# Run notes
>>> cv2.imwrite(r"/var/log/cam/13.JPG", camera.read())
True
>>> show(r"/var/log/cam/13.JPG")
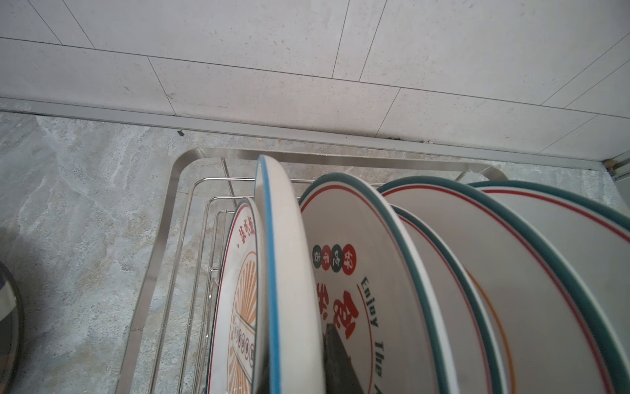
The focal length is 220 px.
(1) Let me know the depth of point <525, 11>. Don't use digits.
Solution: Twenty-three centimetres.
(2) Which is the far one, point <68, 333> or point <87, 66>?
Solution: Point <87, 66>.
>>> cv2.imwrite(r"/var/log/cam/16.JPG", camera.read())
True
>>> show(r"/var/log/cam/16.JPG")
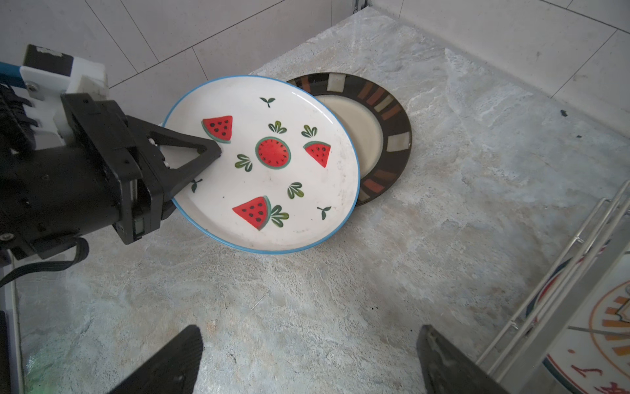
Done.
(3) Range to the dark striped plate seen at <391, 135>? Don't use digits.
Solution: Twenty-nine centimetres.
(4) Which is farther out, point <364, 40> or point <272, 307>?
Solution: Point <364, 40>.
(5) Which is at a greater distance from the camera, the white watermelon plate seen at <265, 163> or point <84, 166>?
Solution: The white watermelon plate seen at <265, 163>.
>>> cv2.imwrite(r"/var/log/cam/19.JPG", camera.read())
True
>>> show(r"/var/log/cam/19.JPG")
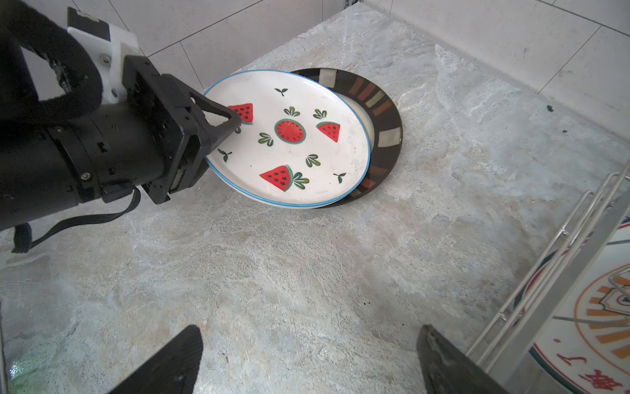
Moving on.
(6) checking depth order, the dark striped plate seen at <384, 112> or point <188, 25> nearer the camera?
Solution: The dark striped plate seen at <384, 112>.
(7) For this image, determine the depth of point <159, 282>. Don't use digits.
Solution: Twenty-five centimetres.
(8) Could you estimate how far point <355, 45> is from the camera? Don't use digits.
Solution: Forty centimetres.
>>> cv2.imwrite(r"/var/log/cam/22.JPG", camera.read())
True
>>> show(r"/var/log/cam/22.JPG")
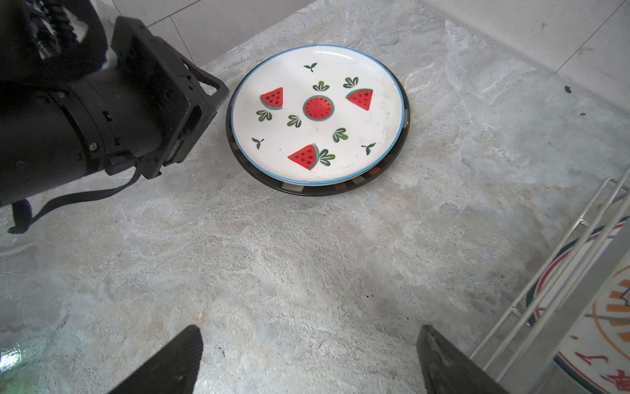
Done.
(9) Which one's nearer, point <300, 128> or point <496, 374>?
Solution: Point <496, 374>.
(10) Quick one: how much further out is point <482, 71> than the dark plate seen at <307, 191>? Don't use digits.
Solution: Eight centimetres.
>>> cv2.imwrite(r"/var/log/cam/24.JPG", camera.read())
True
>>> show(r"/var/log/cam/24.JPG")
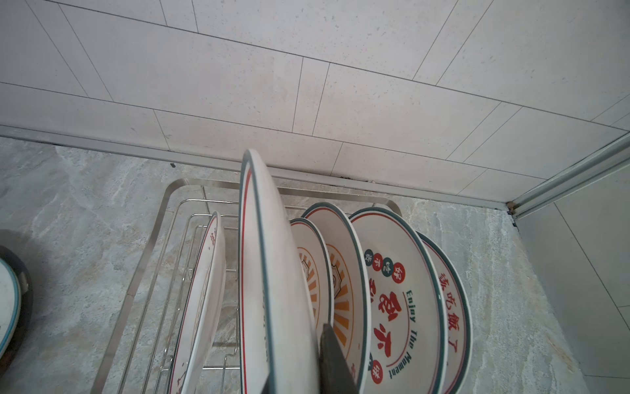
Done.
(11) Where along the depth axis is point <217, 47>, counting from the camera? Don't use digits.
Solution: Twenty-nine centimetres.
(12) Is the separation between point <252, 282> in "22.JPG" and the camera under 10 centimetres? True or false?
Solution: False.
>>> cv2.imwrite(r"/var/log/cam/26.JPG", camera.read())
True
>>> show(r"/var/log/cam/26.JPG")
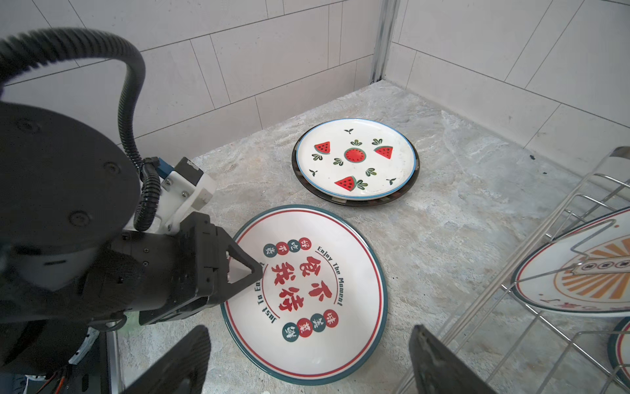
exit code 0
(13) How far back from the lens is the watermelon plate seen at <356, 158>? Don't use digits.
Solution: Forty centimetres.
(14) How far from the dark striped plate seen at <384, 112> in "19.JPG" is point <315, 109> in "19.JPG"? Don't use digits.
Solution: Nine centimetres.
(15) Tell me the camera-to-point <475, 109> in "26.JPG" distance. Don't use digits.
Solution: Fifty centimetres.
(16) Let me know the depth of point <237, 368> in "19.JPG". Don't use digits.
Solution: Twenty-one centimetres.
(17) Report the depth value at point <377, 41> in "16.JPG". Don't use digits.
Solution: Forty-one centimetres.
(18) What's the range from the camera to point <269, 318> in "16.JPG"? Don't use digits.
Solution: Twenty-three centimetres.
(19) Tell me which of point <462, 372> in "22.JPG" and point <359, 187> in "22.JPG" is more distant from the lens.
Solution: Point <359, 187> in "22.JPG".
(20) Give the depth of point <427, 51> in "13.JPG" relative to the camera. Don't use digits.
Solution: Twenty-six centimetres.
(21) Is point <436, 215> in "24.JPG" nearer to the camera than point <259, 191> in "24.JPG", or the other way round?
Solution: Point <259, 191> in "24.JPG".
